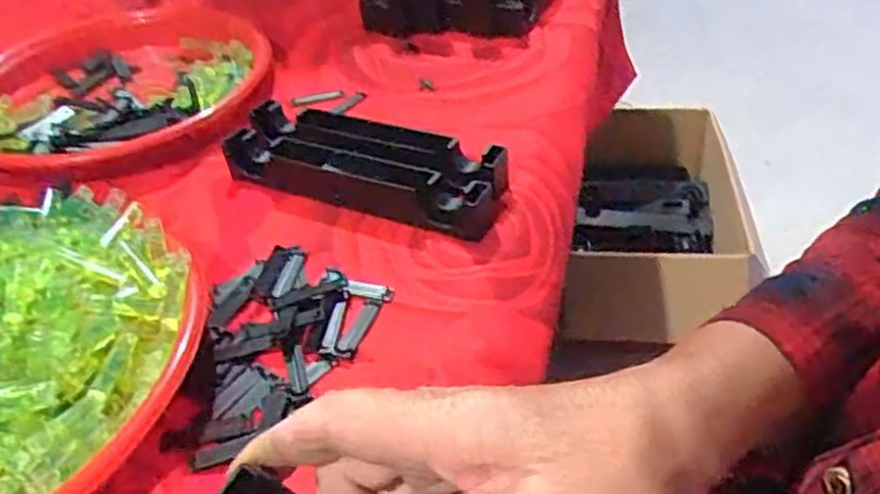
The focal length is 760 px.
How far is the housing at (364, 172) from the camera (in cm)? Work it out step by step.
Edges: (227, 138), (501, 211)
True size ≈ 18.6 cm
Apparent size = sqrt((501 - 227)^2 + (211 - 138)^2) = 284 px
Distance from the camera = focal length * true size / apparent size = 760 * 18.6 / 284 = 49.8 cm
